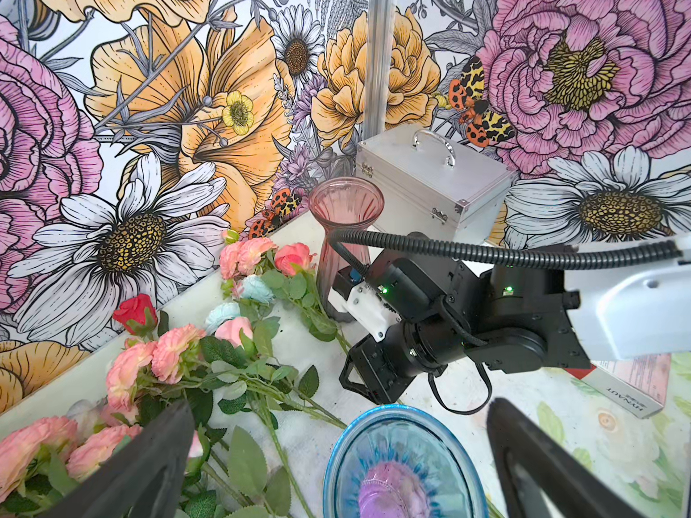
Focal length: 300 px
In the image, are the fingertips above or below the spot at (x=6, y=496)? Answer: above
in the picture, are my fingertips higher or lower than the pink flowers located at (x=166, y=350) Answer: lower
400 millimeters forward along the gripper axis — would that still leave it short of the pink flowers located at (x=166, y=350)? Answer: nope
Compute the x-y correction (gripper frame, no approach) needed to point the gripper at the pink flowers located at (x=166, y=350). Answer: 228 millimeters to the left and 196 millimeters down
